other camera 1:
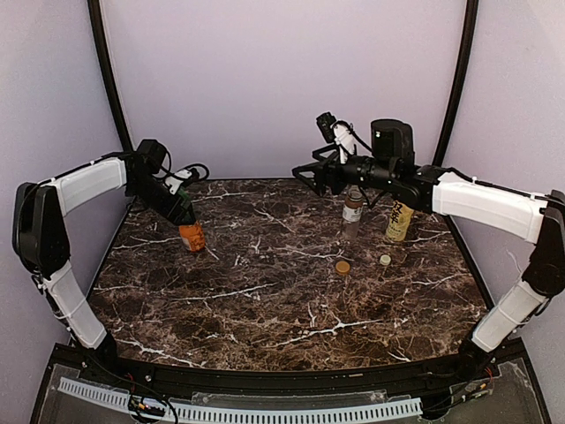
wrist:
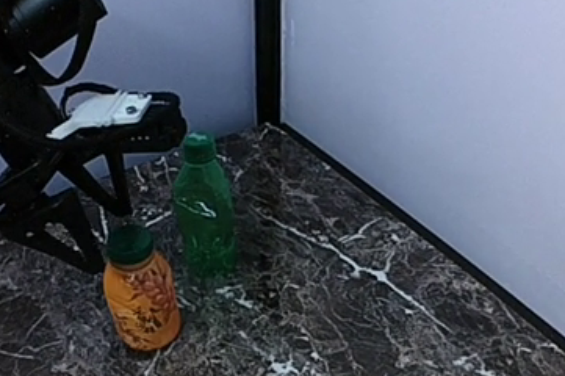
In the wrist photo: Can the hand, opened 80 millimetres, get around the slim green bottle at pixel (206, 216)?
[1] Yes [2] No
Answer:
1
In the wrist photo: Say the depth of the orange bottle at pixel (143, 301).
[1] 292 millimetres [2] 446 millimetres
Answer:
2
